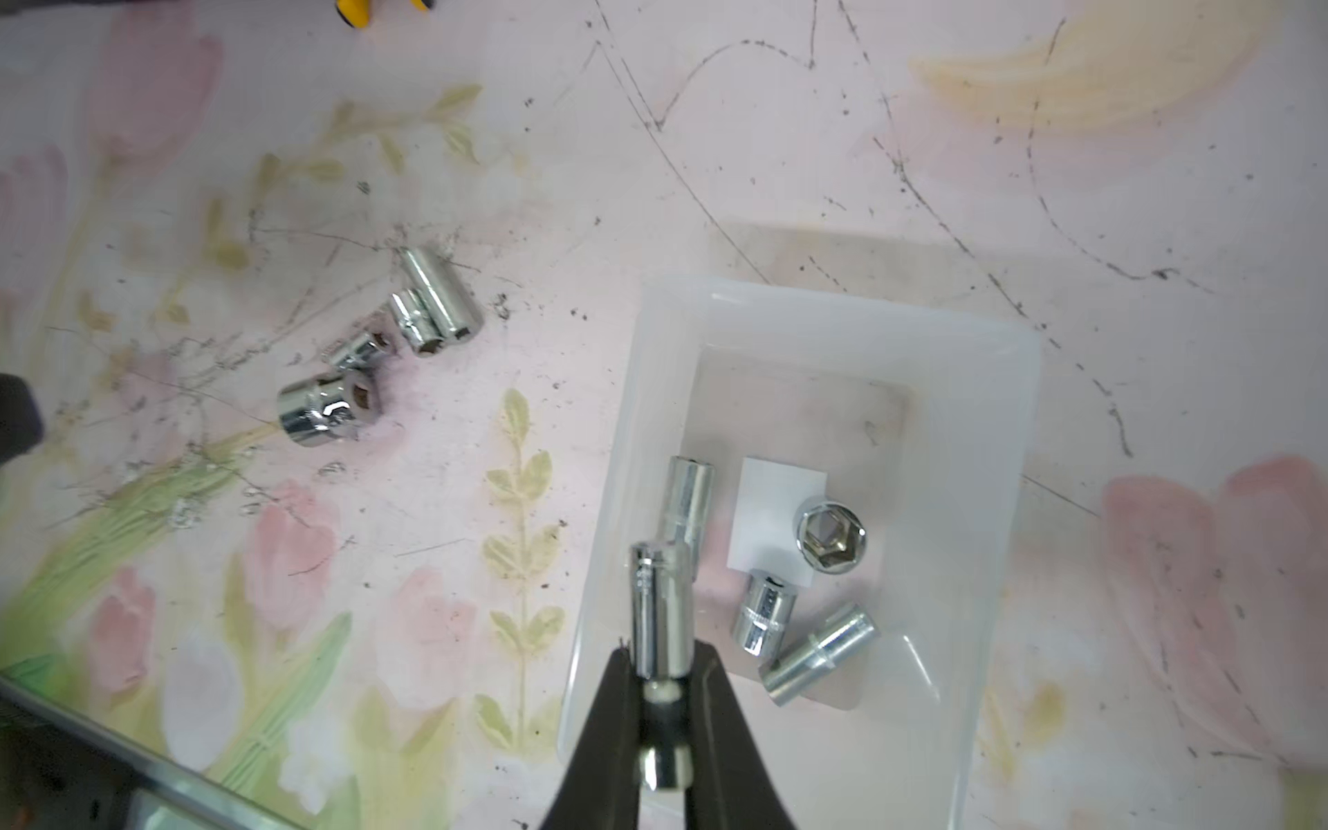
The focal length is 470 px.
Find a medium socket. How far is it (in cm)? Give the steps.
Location: (846, 632)
Edges: (767, 691), (868, 615)
Size in pixels = sqrt((868 - 767)^2 + (691 - 615)^2) = 126 px
True size: about 4.8 cm
Depth = focal length * true size / size in pixels = 470 * 4.8 / 126 = 17.9 cm
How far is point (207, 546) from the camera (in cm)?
26.9
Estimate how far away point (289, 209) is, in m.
0.271
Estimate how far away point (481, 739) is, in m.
0.225
